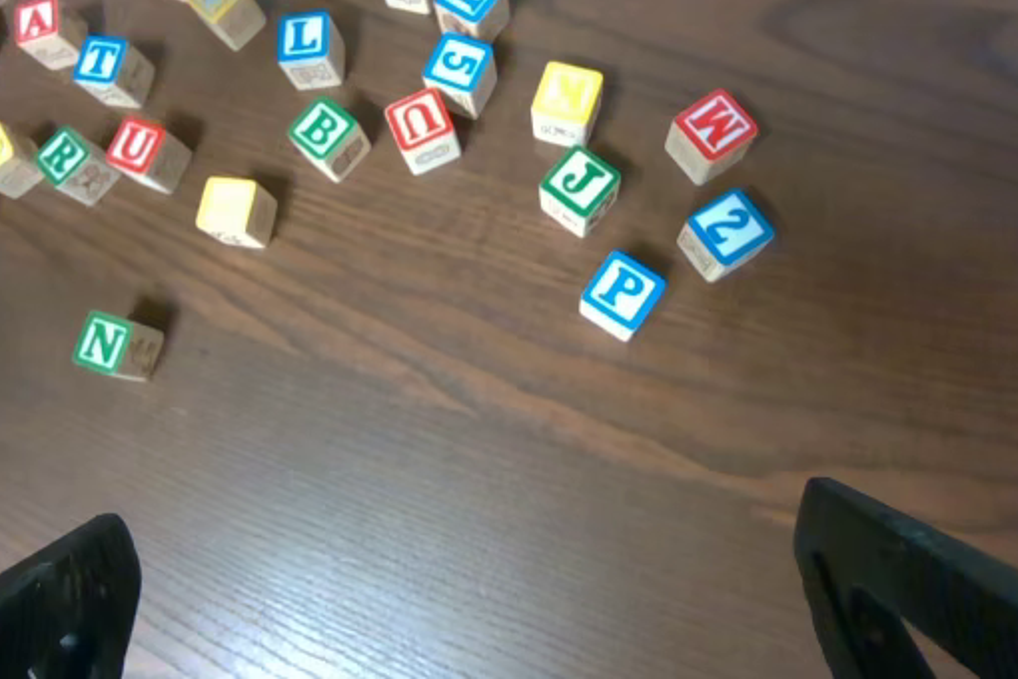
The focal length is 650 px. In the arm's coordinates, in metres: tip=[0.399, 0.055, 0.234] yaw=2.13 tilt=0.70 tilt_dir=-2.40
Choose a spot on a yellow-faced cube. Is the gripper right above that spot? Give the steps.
Yellow-faced cube: pixel (569, 90)
Spot straight below the gripper: (522, 508)
Error right in the picture ~ 0.031 m
Error up in the picture ~ 0.208 m
Picture right, in the arm's axes = (cos(yaw), sin(yaw)) = (cos(2.13), sin(2.13)) = (-0.531, 0.848)
Picture up, in the arm's axes = (-sin(yaw), cos(yaw)) = (-0.848, -0.531)
Move = error right * picture right + error up * picture up = 0.031 * (-0.531, 0.848) + 0.208 * (-0.848, -0.531) = (-0.193, -0.084) m
New position = tip + move = (0.399, 0.055) + (-0.193, -0.084) = (0.206, -0.029) m
Distance to move = sqrt((-0.193)**2 + (-0.084)**2) = 0.210 m
Lined up (within 0.02 m)? 0.210 >= 0.02, so no
